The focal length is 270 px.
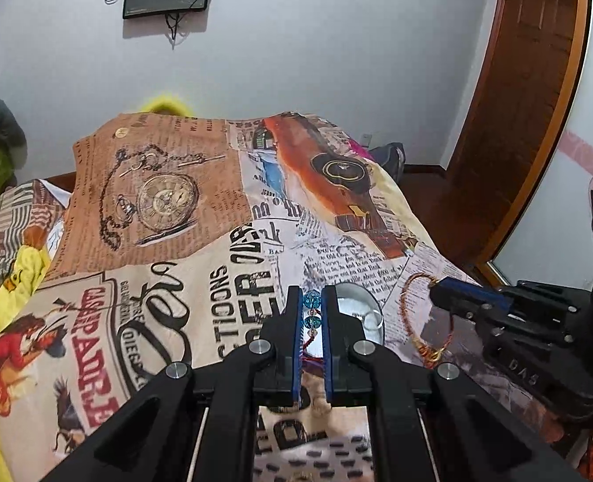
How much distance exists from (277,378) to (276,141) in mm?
701

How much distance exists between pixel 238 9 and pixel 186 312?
130.2 cm

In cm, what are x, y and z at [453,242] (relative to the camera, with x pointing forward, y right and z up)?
(142.2, 92.6, -2.2)

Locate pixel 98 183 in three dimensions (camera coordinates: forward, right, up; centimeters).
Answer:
(43.6, -40.7, 10.9)

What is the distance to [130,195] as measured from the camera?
448mm

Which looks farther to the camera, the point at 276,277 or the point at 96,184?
the point at 96,184

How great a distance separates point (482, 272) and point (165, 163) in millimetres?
1425

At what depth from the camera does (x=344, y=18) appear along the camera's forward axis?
104.6 cm

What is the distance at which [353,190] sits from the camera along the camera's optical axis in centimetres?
63.9

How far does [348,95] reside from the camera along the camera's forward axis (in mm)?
1399

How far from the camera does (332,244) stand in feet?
1.190

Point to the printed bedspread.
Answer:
[158, 229]

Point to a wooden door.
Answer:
(529, 88)

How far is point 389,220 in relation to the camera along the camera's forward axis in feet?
1.929

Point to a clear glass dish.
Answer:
(364, 308)

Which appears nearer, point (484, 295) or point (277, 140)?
point (484, 295)

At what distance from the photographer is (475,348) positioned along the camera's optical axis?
243 mm

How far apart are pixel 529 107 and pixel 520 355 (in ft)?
6.385

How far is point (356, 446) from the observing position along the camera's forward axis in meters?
0.171

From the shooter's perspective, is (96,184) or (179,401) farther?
(96,184)

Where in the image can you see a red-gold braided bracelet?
(408, 317)
